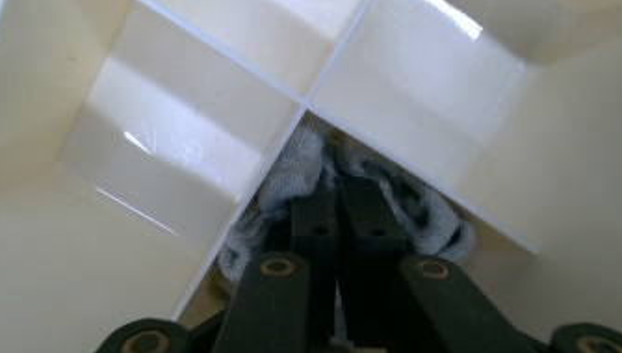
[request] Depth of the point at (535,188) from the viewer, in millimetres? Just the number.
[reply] 99
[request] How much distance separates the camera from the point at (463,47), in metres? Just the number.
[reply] 0.123
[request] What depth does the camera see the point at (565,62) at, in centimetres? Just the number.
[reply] 11.7
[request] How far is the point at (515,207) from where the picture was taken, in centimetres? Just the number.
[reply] 10.2
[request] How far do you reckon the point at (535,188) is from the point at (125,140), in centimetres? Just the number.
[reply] 11.7
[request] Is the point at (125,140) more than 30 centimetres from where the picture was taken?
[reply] Nope.
